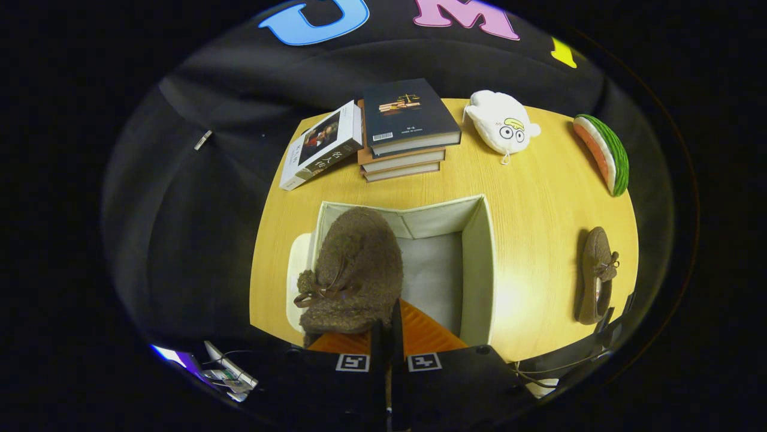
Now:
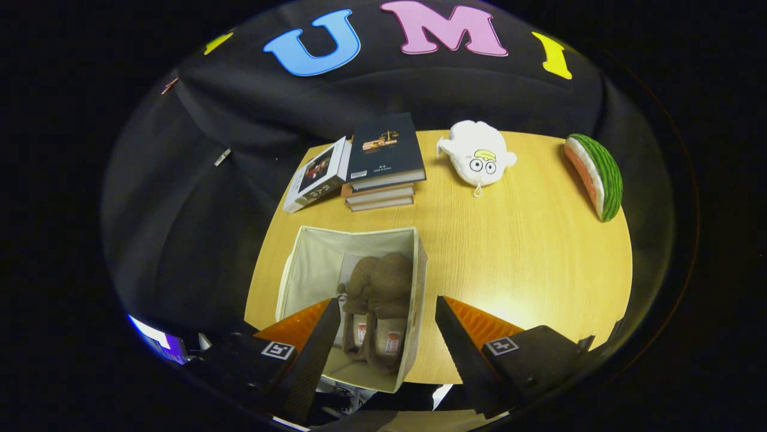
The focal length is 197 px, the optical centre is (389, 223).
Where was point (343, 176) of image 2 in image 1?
[359, 140]
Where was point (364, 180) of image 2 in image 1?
[388, 144]
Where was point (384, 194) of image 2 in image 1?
[411, 160]
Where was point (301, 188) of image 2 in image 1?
[301, 160]
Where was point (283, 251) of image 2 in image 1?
[286, 235]
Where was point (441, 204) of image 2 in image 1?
[469, 172]
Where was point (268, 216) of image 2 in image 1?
[260, 197]
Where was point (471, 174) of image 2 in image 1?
[502, 141]
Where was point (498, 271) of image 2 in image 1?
[535, 241]
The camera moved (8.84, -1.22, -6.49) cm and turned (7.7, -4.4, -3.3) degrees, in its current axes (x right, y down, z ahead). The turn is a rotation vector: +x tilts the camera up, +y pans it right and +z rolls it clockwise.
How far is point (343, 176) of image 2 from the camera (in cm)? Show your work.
In image 1: (359, 140)
Lens distortion: too large to triangulate
Depth by eye ≈ 44.6 cm
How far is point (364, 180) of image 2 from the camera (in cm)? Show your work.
In image 1: (388, 144)
Lens distortion: too large to triangulate
Depth by eye ≈ 39.9 cm
